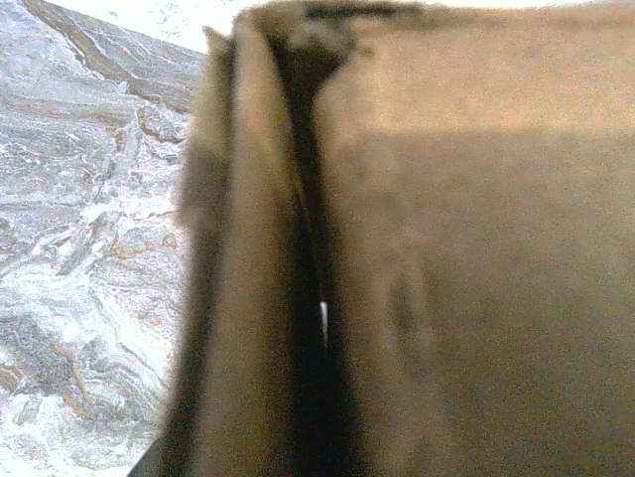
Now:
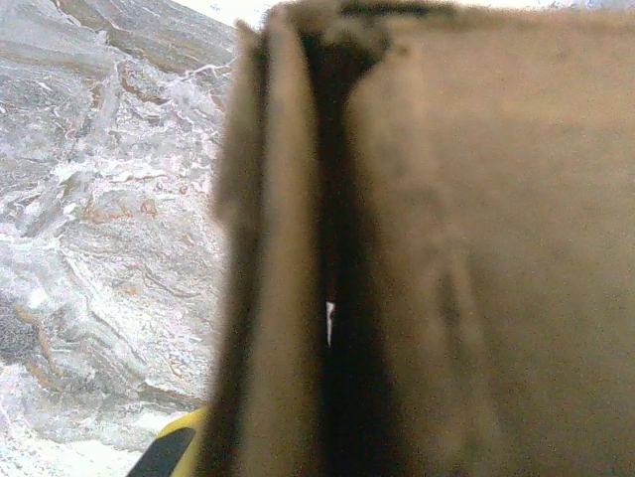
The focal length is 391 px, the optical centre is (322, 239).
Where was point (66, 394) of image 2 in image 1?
[99, 422]
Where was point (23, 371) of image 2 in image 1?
[59, 401]
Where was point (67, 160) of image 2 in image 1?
[95, 202]
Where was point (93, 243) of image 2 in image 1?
[120, 278]
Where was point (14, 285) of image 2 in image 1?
[50, 321]
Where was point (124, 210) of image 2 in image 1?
[147, 245]
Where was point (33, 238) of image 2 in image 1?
[65, 276]
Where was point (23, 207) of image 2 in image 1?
[56, 248]
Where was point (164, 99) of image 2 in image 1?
[180, 139]
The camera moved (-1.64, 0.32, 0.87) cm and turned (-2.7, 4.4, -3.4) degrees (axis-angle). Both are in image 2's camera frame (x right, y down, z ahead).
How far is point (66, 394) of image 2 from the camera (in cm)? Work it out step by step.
In image 1: (99, 422)
Lens distortion: small
Corrected for the turn = (99, 422) rotated by (2.7, -4.4, 3.4) degrees = (52, 394)
Disparity in x = 52 - 66 = -14 px
Pixels from centre = 52 - 322 = -270 px
Depth = (focal length × move right - pixels from centre × move ahead) / disparity = (391 × (-1.64) - (-270) × 0.87) / (-14) = (-641.24 - (-234.9)) / (-14) = -406.34 / (-14) = 29.0 cm
